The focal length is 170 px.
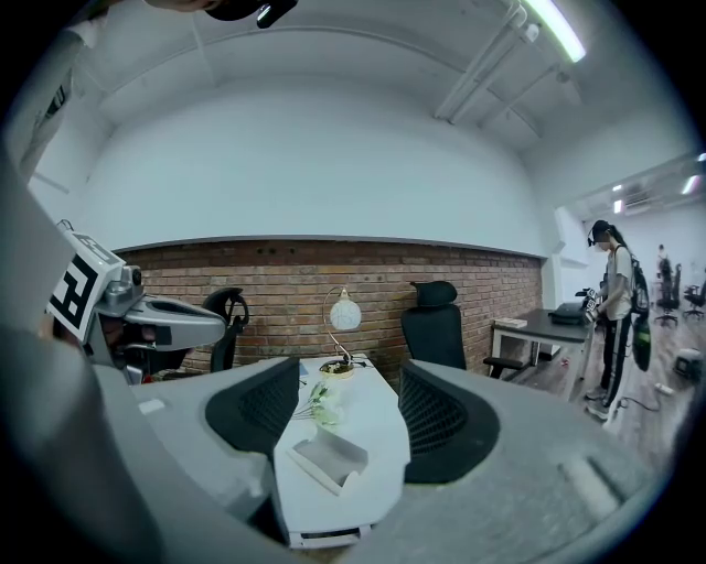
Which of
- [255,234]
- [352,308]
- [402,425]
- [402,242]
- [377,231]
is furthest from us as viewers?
[402,242]

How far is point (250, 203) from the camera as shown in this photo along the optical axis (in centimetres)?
77.8

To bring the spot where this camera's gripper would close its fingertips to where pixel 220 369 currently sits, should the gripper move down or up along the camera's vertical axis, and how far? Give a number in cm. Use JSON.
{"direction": "down", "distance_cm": 21.7}

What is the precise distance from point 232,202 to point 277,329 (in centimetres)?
76.3

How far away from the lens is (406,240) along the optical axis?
973 millimetres

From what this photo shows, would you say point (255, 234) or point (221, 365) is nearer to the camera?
point (221, 365)

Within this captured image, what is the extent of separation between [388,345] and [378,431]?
0.677m

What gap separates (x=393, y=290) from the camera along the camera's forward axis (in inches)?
41.09

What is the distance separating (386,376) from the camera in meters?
1.000

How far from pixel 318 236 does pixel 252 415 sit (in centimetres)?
87.0

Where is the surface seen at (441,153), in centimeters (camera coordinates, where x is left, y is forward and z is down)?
(-76.3, 105.9, -103.0)

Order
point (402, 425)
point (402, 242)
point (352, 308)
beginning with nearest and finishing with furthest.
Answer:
point (402, 425), point (352, 308), point (402, 242)

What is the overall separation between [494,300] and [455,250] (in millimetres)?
668

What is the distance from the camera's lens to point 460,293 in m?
1.153

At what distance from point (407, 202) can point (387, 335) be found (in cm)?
85.1

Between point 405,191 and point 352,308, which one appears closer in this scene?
point 352,308

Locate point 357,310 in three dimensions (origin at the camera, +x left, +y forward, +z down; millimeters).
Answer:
(-42, 685, 124)

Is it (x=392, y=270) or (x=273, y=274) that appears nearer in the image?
(x=273, y=274)

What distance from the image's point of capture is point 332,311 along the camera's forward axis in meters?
0.689

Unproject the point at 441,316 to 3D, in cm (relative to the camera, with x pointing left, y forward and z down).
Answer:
(-56.8, 92.0, 22.0)

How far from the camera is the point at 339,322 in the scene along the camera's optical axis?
658 millimetres

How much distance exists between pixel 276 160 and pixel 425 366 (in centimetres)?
114.4

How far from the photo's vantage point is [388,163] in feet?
3.111

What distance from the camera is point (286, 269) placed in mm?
934

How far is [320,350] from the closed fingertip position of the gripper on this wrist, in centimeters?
92.1

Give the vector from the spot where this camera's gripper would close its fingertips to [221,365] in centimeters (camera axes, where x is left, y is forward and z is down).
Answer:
(37.5, 29.6, 20.4)

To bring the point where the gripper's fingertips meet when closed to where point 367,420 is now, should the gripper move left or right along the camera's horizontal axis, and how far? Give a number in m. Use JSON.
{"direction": "right", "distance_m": 0.067}
